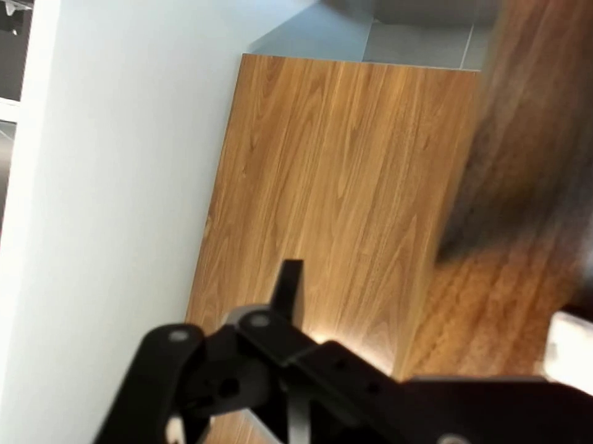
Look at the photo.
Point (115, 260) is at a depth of 34 in.
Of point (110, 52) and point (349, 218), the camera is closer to point (349, 218).
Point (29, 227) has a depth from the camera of 30 in.
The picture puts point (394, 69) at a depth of 24 in.
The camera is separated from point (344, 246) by 26 in.
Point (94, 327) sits 35 in from the camera.
